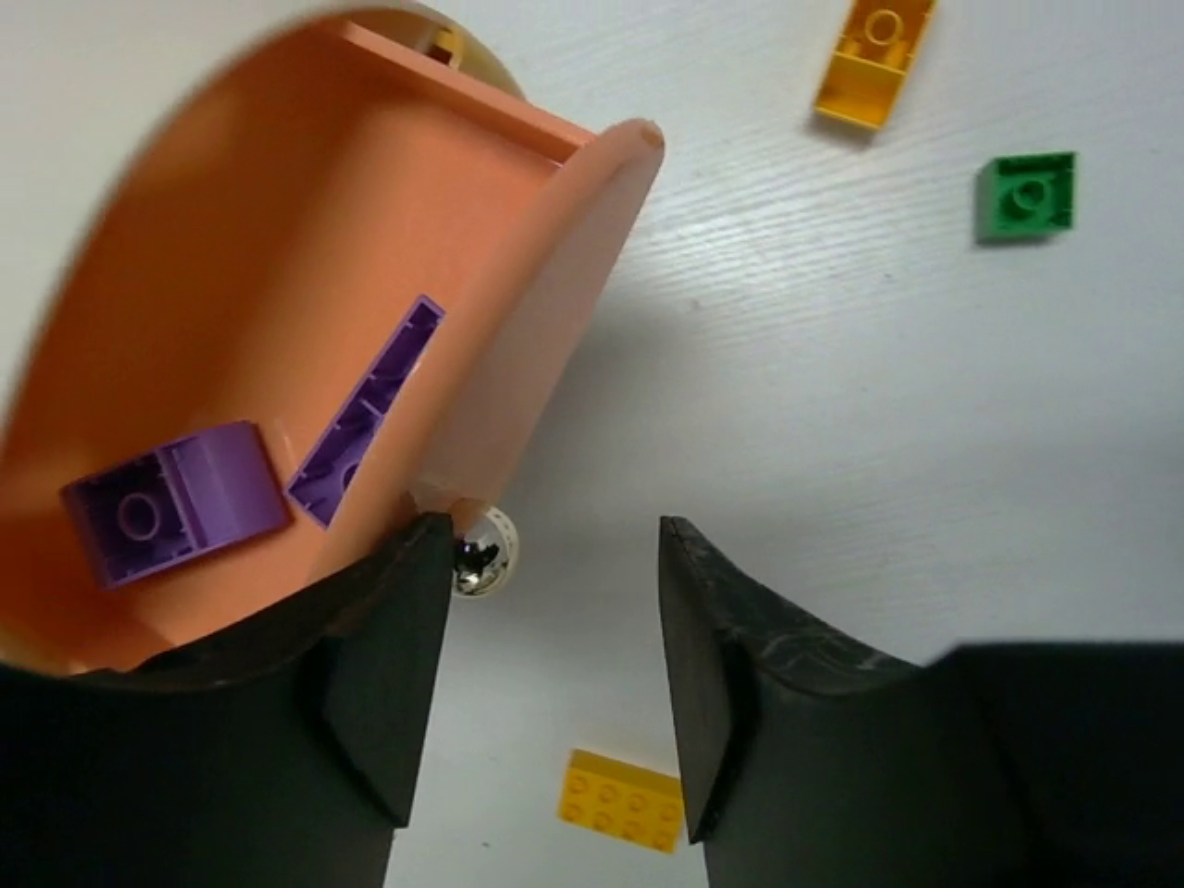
[request] Which is horizontally closer to the right edge of the image, the purple lego at (x=198, y=494) or the yellow lego at (x=631, y=803)?
[reply] the yellow lego
[request] Suppose this picture is shown in a mirrored, selfie-style preview. Does the yellow lego at (x=631, y=803) appear on the left or right side of the purple lego at (x=198, y=494)?
[reply] left
[request] Taking image rows numbered from the bottom, is the row of the yellow lego at (x=631, y=803) minus the row of the purple lego at (x=198, y=494) negative or positive?
[reply] negative
